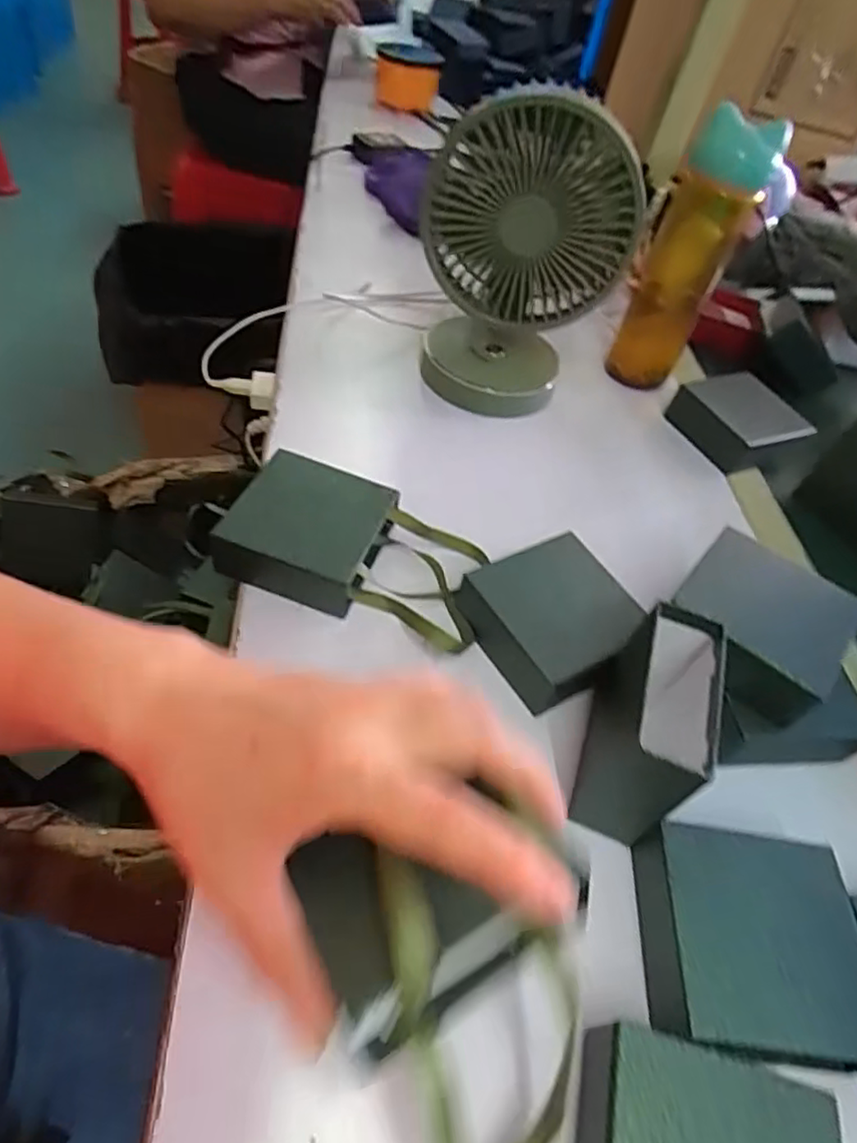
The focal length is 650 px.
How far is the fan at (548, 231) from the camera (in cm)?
53.8
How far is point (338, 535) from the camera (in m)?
0.394
